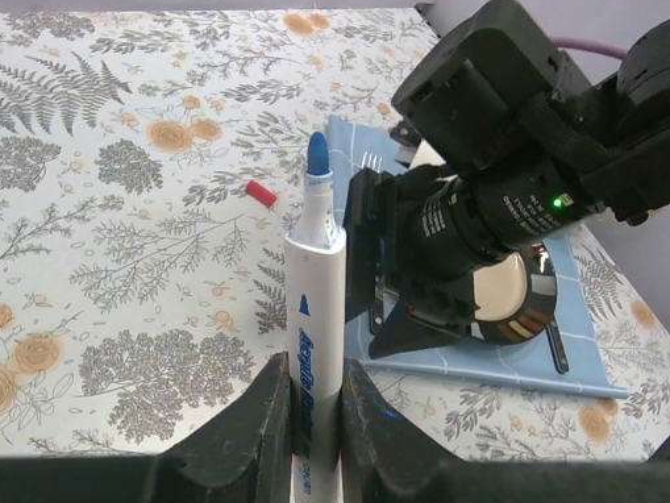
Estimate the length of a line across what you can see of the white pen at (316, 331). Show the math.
Actual size ≈ 1.2 cm
Opposite edges: (287, 331), (342, 331)
Apparent size = 342 − 287 = 55 px
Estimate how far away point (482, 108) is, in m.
0.246
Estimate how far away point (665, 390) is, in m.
0.621
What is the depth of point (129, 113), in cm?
50.1
